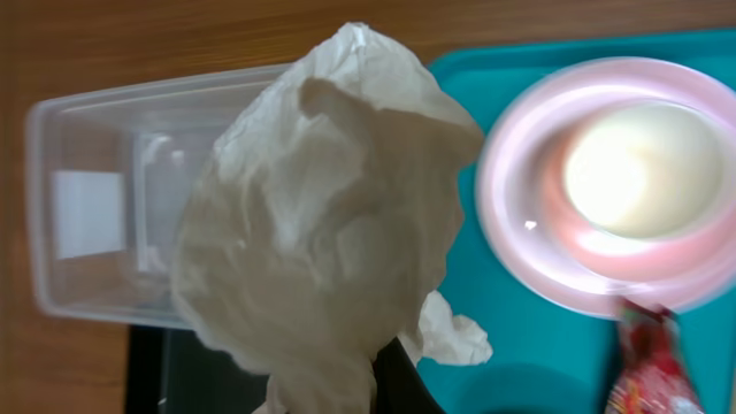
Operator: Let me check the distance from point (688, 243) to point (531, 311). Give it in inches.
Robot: I'd say 4.6 in.
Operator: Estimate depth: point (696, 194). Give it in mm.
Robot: 192 mm.
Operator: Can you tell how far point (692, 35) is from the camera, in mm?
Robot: Around 259 mm.
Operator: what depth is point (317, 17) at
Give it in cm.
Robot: Estimated at 35.6 cm.
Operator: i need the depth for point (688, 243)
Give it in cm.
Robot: Approximately 25.9 cm.
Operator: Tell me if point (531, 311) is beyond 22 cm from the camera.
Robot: yes
